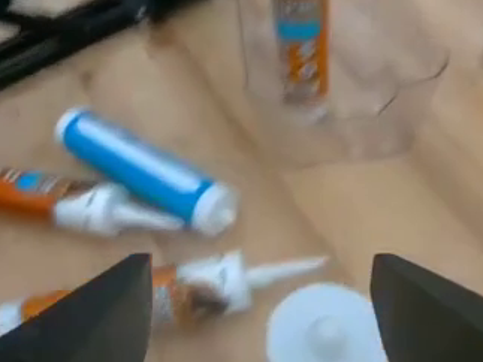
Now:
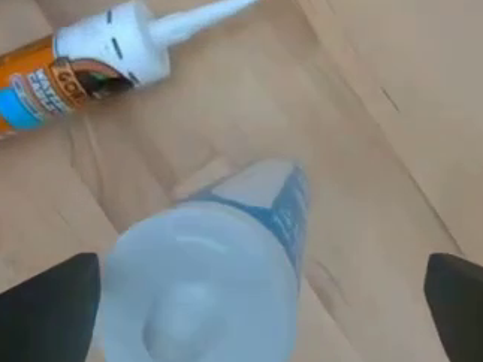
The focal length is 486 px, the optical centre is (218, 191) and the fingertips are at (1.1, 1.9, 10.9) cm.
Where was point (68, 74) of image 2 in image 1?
[183, 290]
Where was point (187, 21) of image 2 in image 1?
[272, 271]
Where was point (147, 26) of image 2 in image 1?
[246, 268]
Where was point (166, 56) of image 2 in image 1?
[251, 294]
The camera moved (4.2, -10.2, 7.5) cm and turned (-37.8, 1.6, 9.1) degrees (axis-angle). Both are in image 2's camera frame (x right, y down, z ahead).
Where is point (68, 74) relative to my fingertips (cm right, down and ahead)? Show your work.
Same point in image 1: (183, 290)
Lens distortion: small
With the camera's turn undone = (183, 290) rotated by (37.8, -1.6, -9.1) degrees = (155, -41)
Shift in y = -41 − 74 = -115 px
Pixels from centre = -41 − 191 = -232 px
Depth = (focal length × move down − pixels from centre × move ahead) / shift = (486 × (-10.2) − (-232) × 7.5) / (-115) = (-4957.2 − (-1740)) / (-115) = -3217.2 / (-115) = 28.0 cm
Right of the camera = (x − centre x) × depth / focal length = (68 − 218) × 28.0 / 486 = -8.6 cm
Down from the camera = (y − centre y) × depth / focal length = (74 − 191) × 28.0 / 486 = -6.7 cm
Offset = (right, down, depth) − fingertips = (-8.6, -6.7, 28.0) − (1.1, 1.9, 10.9) = (-9.7, -8.6, 17.1) cm
If I closed now, would that point be between the fingertips? no
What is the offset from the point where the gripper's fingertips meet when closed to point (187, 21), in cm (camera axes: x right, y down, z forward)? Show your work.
Same point in image 1: (272, 271)
Lens distortion: small
With the camera's turn undone = (272, 271) rotated by (37.8, -1.6, -9.1) degrees = (249, -81)
Shift in y = -81 − 21 = -102 px
Pixels from centre = -81 − 191 = -272 px
Depth = (focal length × move down − pixels from centre × move ahead) / shift = (486 × (-10.2) − (-272) × 7.5) / (-102) = (-4957.2 − (-2040)) / (-102) = -2917.2 / (-102) = 28.6 cm
Right of the camera = (x − centre x) × depth / focal length = (187 − 218) × 28.6 / 486 = -1.8 cm
Down from the camera = (y − centre y) × depth / focal length = (21 − 191) × 28.6 / 486 = -10.0 cm
Offset = (right, down, depth) − fingertips = (-1.8, -10.0, 28.6) − (1.1, 1.9, 10.9) = (-2.9, -11.9, 17.7) cm
If I closed now, would that point be between the fingertips? no
